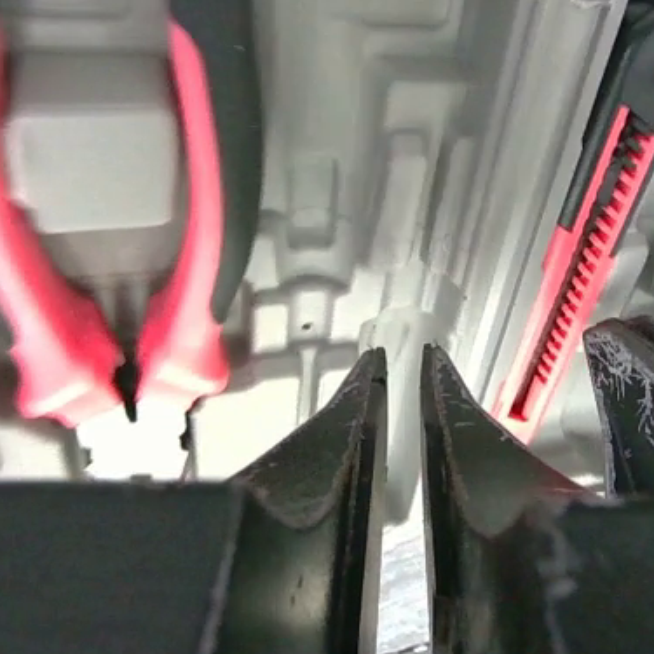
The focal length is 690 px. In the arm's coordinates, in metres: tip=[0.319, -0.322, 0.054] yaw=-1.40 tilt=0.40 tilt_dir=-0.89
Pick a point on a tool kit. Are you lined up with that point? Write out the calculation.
Tool kit: pixel (210, 131)
Spot straight below the gripper: (362, 286)
Offset right in the image: about -0.029 m
Offset up in the image: about 0.054 m
Image right, in the arm's axes = (cos(yaw), sin(yaw)) = (cos(-1.40), sin(-1.40)) = (0.170, -0.985)
Image up, in the arm's axes = (-sin(yaw), cos(yaw)) = (0.985, 0.170)
Move = offset right * image right + offset up * image up = -0.029 * (0.170, -0.985) + 0.054 * (0.985, 0.170) = (0.048, 0.038) m
Goal = tip + move = (0.319, -0.322) + (0.048, 0.038) = (0.367, -0.284) m
Distance to move = sqrt(0.048^2 + 0.038^2) = 0.061 m
Lined up (within 0.02 m)? 0.061 >= 0.02, so no
